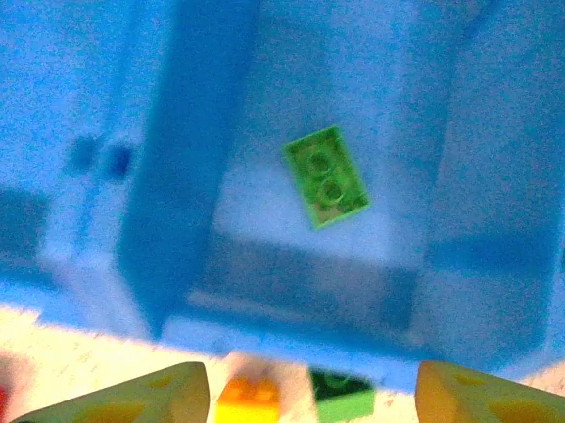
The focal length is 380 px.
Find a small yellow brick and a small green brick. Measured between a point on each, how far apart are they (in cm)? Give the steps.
Small yellow brick: at (248, 409), depth ≈ 18.8 cm
Small green brick: at (341, 397), depth ≈ 19.2 cm
Gap across the image ≈ 4.6 cm
Depth gap = 19.2 - 18.8 = 0.4 cm
Total distance = √(gap across the image² + depth gap²) = √(4.6² + 0.4²) = 4.6 cm
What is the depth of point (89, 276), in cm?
11.8
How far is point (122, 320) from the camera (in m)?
0.148
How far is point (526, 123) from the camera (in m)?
0.154
